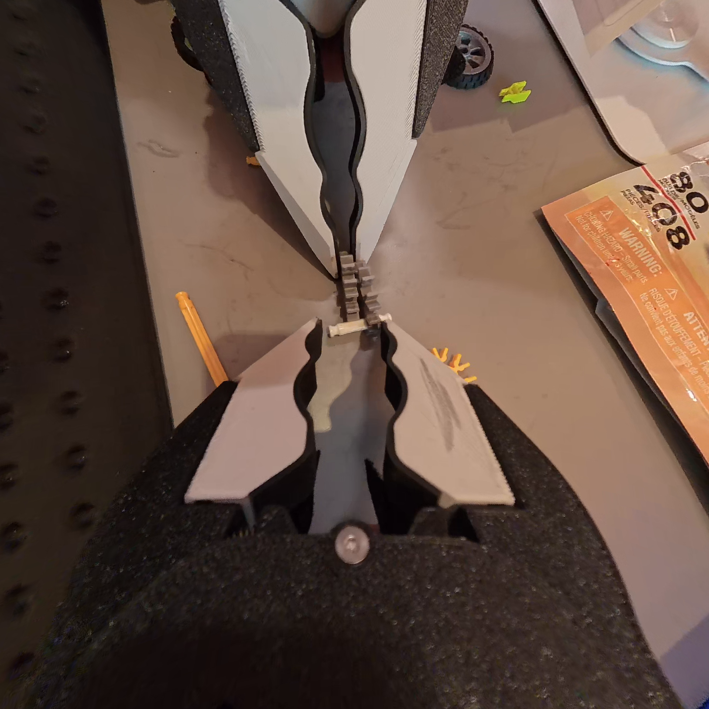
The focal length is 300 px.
(1) What's the distance from my viewpoint to the orange printed bag at (652, 276), in millimeters?
Solution: 169 mm
(2) Between the small wheel at (470, 57) and the orange printed bag at (652, 276), how far is it, in millimeters?
Solution: 180 mm
(3) Depth reading at the white rod at (345, 330), in millimeters?
Solution: 150 mm
(4) How much is the distance from the white rod at (345, 330) to the spot at (459, 43), in millimeters?
Solution: 215 mm
(5) What's the distance from my viewpoint to the small wheel at (470, 57), in millimeters?
Solution: 197 mm
(6) Is the spot at (417, 473) in excess of 100 mm from the lens? Return a boolean.
Solution: false
